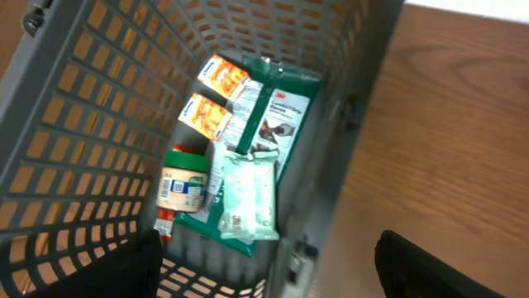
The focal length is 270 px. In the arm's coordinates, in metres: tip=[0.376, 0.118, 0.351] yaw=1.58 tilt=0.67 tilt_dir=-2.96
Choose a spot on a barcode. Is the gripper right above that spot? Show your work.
Barcode: at (166, 186)
Where the gripper would land: (294, 214)
Offset right in the picture ≈ -0.176 m
Offset up in the picture ≈ 0.038 m
Picture right, in the arm's axes = (cos(yaw), sin(yaw)) = (cos(1.58), sin(1.58)) = (-0.009, 1.000)
Picture up, in the arm's axes = (-sin(yaw), cos(yaw)) = (-1.000, -0.009)
Move = offset right · picture right + offset up · picture up = -0.176 · (-0.009, 1.000) + 0.038 · (-1.000, -0.009) = (-0.036, -0.176) m
Goal = tip + move = (0.376, 0.118) + (-0.036, -0.176) = (0.340, -0.058) m
Length of the move = √((-0.036)² + (-0.176)²) = 0.180 m
Lined up (within 0.02 m)? 0.180 ≥ 0.02, so no
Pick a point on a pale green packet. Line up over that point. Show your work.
Pale green packet: at (249, 218)
Where the gripper would land: (294, 214)
Offset right in the picture ≈ -0.064 m
Offset up in the picture ≈ -0.004 m
Picture right, in the arm's axes = (cos(yaw), sin(yaw)) = (cos(1.58), sin(1.58)) = (-0.009, 1.000)
Picture up, in the arm's axes = (-sin(yaw), cos(yaw)) = (-1.000, -0.009)
Move = offset right · picture right + offset up · picture up = -0.064 · (-0.009, 1.000) + (-0.004) · (-1.000, -0.009) = (0.005, -0.064) m
Goal = tip + move = (0.376, 0.118) + (0.005, -0.064) = (0.381, 0.054) m
Length of the move = √(0.005² + (-0.064)²) = 0.064 m
Lined up already (within 0.02 m)? 0.064 ≥ 0.02, so no
